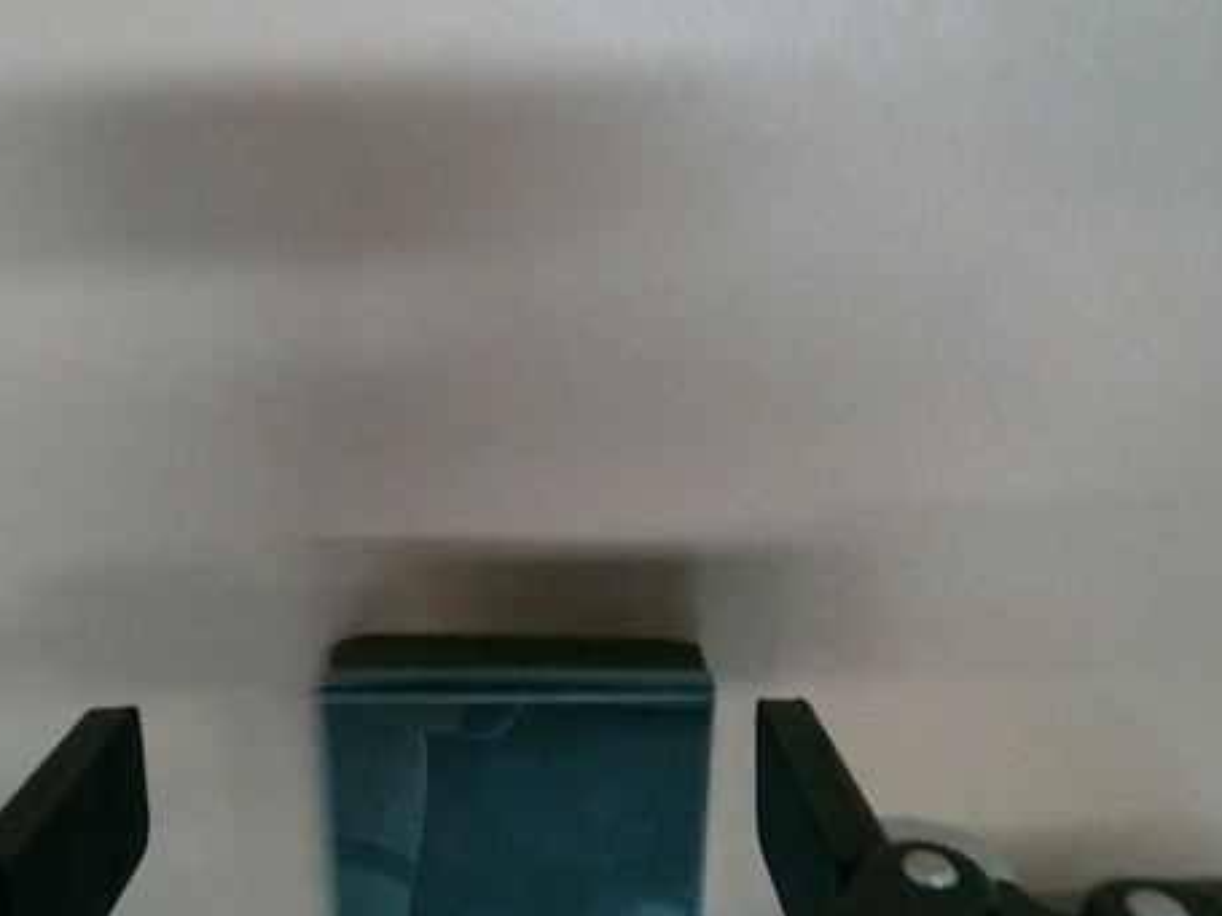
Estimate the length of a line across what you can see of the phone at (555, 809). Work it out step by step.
True span ≈ 7.0 cm
Edge pixels: (329, 809), (707, 809)
Apparent span = 707 - 329 = 378 px
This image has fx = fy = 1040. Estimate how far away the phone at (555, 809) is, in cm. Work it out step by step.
Depth = focal length · true span / apparent span = 1040 · 7.0 / 378 = 19.3 cm
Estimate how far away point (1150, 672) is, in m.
0.197
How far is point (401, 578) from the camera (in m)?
0.193
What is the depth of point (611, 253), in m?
0.177
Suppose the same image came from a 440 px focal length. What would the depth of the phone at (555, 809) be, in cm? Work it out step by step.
Depth = focal length · true span / apparent span = 440 · 7.0 / 378 = 8.1 cm
